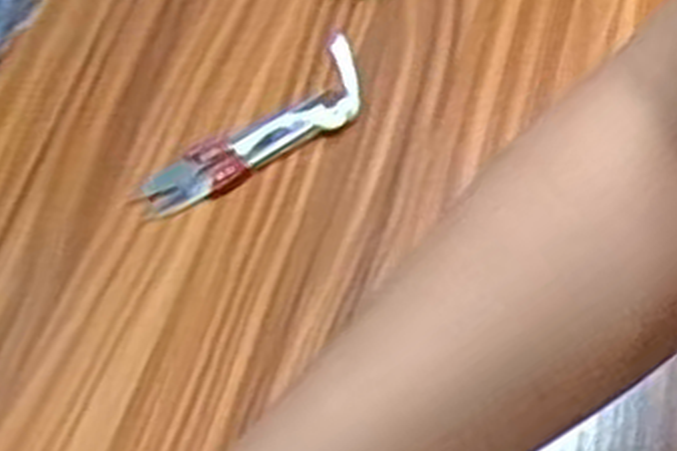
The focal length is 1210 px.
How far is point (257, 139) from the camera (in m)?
0.529
